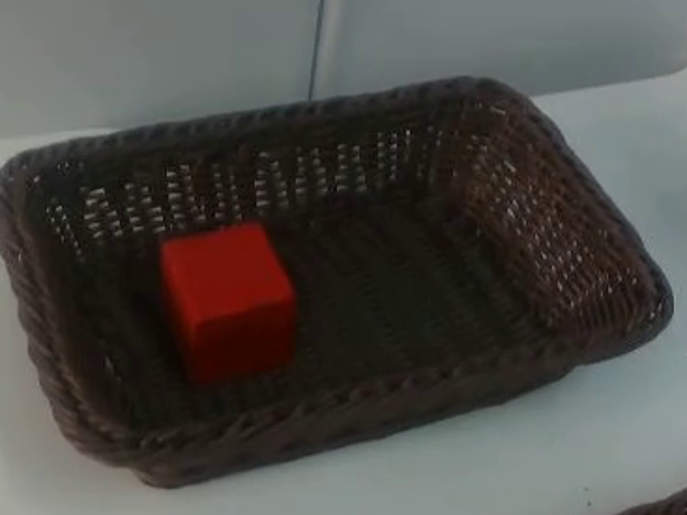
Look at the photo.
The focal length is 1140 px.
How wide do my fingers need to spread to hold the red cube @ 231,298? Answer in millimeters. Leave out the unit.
56
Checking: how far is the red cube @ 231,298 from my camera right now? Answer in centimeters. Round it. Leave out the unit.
51
